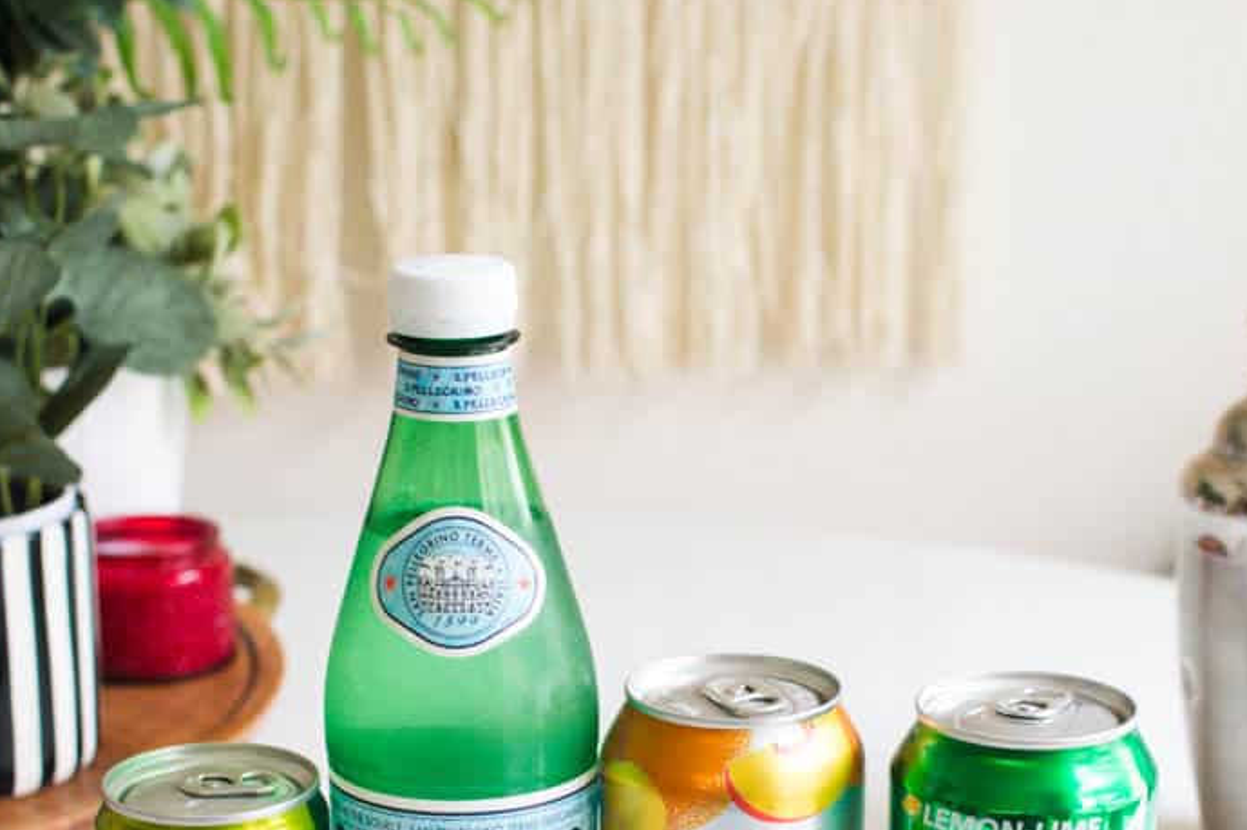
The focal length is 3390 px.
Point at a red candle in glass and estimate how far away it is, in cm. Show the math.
Pixel: (161, 599)
Edge pixels: (158, 516), (169, 679)
Size in the image = √((169 - 158)² + (679 - 516)²) = 163 px
Physical size ≈ 5.9 cm
Distance from the camera = focal length × physical size / size in the image = 3390 × 5.9 / 163 = 122.7 cm
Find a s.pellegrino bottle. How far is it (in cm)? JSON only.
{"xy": [464, 763], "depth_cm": 86.5}
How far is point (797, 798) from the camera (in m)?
0.836
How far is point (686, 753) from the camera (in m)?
0.835
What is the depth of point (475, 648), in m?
0.842
